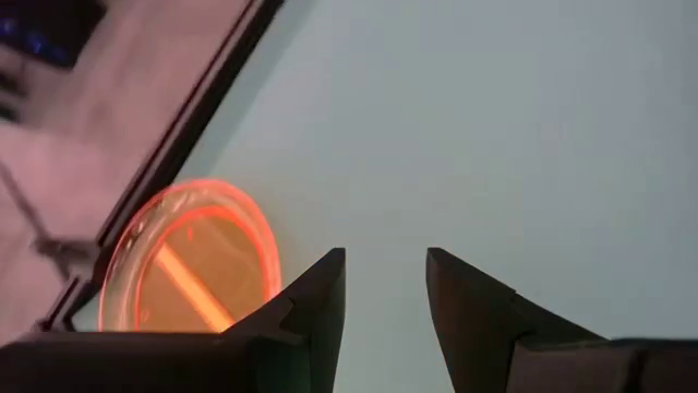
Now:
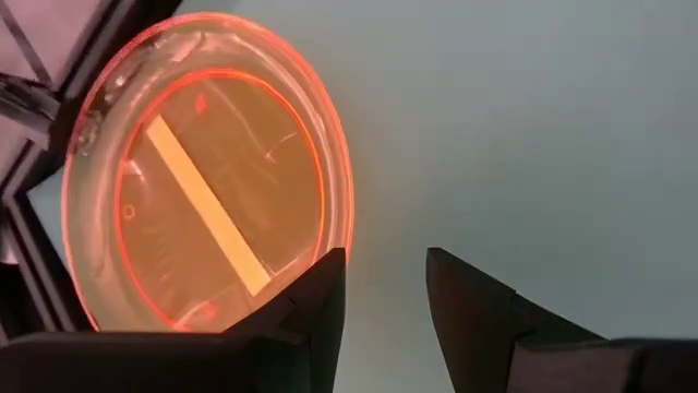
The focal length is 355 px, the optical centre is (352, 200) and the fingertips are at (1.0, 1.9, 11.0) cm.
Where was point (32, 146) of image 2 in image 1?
[78, 282]
